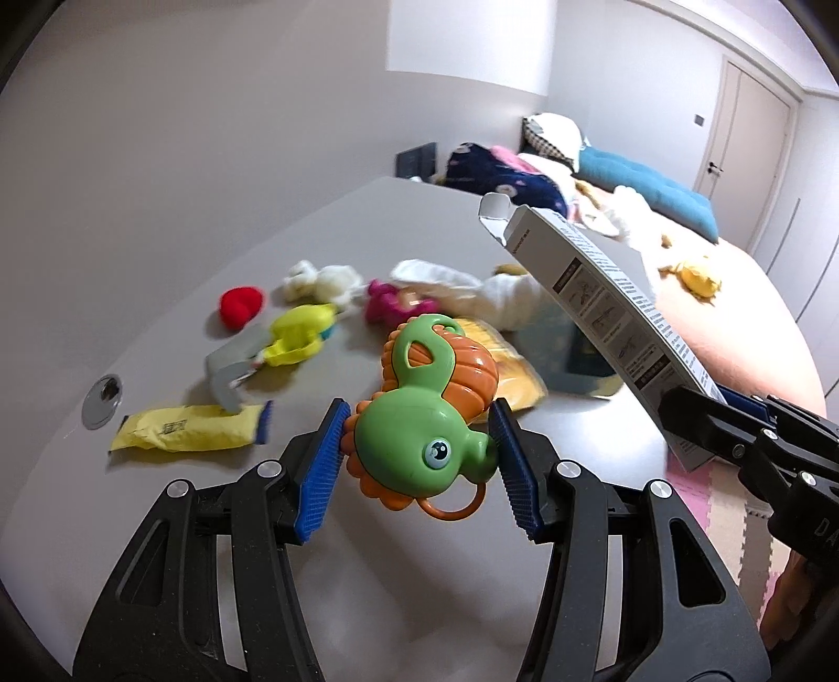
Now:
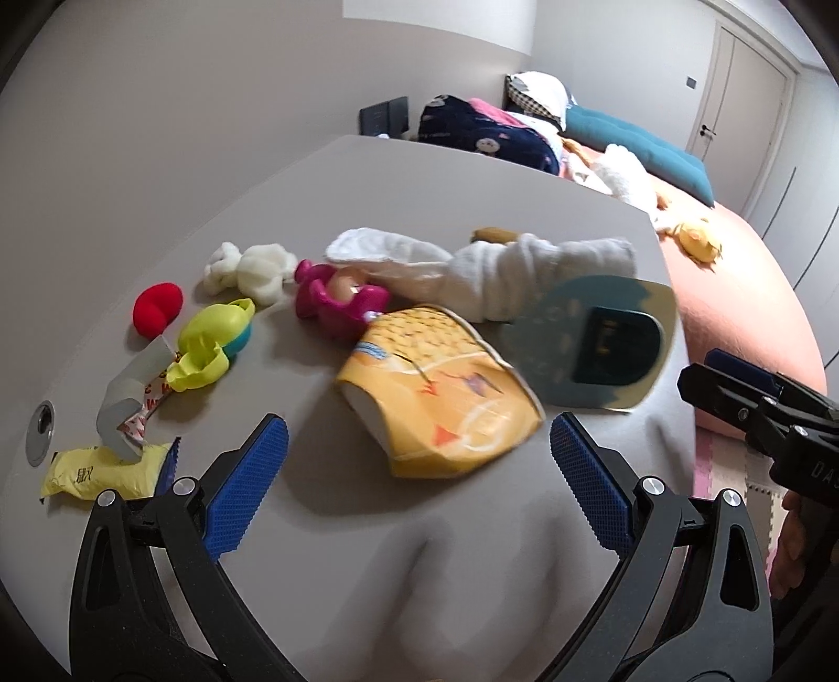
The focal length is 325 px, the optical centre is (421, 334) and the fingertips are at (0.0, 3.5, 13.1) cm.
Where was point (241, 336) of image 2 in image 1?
[330, 328]
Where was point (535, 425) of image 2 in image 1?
[538, 399]
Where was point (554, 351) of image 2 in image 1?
[551, 349]
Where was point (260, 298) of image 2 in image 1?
[336, 305]
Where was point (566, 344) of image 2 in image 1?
[559, 344]
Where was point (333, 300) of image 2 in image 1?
[400, 309]
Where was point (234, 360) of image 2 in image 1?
[324, 345]
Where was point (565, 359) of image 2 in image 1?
[558, 354]
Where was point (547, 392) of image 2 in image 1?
[546, 377]
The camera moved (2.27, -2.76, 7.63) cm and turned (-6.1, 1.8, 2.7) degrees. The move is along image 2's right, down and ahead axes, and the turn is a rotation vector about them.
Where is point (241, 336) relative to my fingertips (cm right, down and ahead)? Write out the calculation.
In image 1: (330, 328)
Lens distortion: too large to triangulate
Estimated depth ≈ 16.6 cm
Right of the camera ≈ -10.3 cm
Down from the camera ≈ 0.1 cm
From the fingertips = (right, down, depth) − fingertips = (-10.3, 0.1, 16.6) − (0.0, 3.5, 13.1) = (-10.3, -3.4, 3.5) cm
Is that point where the fingertips would close? no
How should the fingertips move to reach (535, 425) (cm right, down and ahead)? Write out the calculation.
In image 1: (538, 399)
Lens distortion: small
Without the rotation = (538, 399) rotated by (6.1, -1.8, -2.7) degrees = (527, 358)
Disparity in y = 358 − 425 = -67 px
Pixels from centre = 358 − 334 = 24 px
Depth = (focal length × move down − pixels from centre × move ahead) ÷ disparity = (325 × (-2.76) − 24 × 7.63) ÷ (-67) = (-897 − 183.12) ÷ (-67) = -1080.12 ÷ (-67) = 16.1 cm
Right of the camera ≈ 6.1 cm
Down from the camera ≈ 4.9 cm
From the fingertips = (right, down, depth) − fingertips = (6.1, 4.9, 16.1) − (0.0, 3.5, 13.1) = (6.1, 1.4, 3.0) cm
Is that point where the fingertips would close? no
